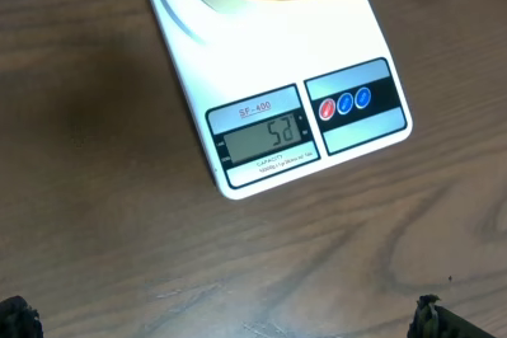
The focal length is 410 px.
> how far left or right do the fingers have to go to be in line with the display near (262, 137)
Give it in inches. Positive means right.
0.9
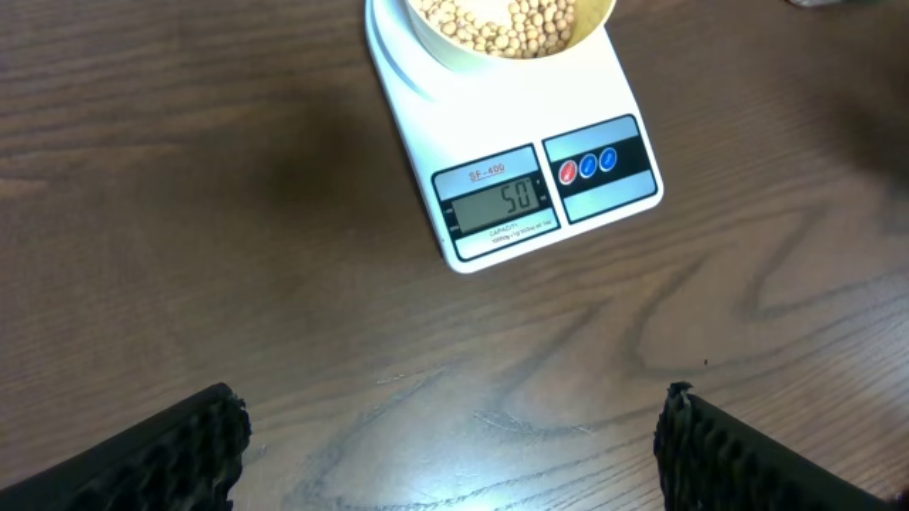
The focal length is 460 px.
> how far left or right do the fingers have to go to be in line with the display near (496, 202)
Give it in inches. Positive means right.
0.9
